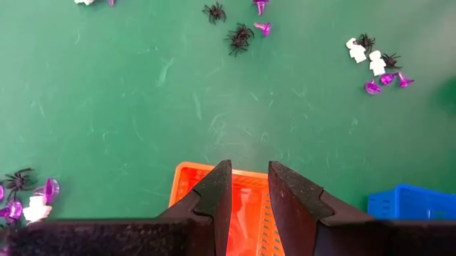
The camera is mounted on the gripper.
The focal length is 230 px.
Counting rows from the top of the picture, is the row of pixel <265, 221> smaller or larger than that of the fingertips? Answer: larger
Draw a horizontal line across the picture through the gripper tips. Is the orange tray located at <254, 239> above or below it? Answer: below
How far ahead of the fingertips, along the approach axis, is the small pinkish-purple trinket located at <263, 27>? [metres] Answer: ~0.248 m
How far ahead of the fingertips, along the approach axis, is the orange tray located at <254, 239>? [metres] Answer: ~0.103 m
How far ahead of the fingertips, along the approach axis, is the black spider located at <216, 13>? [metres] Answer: ~0.248 m
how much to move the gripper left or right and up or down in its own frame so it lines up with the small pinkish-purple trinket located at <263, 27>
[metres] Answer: 0.035 m right and 0.081 m up
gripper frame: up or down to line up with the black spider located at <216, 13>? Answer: up
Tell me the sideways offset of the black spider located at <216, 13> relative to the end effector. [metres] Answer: 0.030 m left
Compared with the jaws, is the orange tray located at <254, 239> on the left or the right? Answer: right
